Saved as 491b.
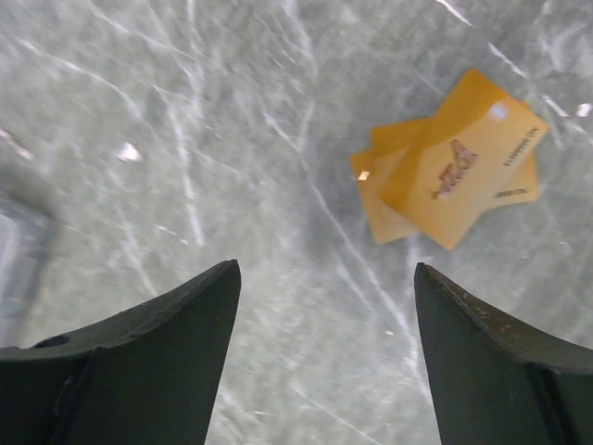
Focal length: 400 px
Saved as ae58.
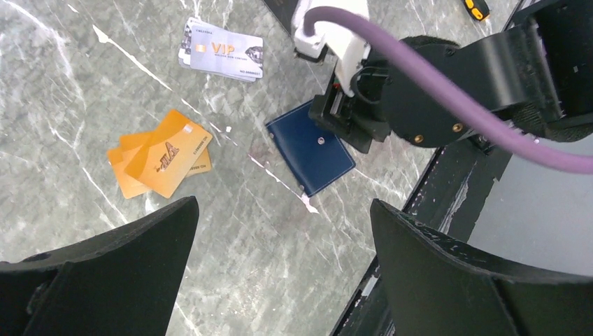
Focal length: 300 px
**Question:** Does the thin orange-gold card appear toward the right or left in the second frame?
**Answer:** left

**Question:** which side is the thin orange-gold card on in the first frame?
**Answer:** right

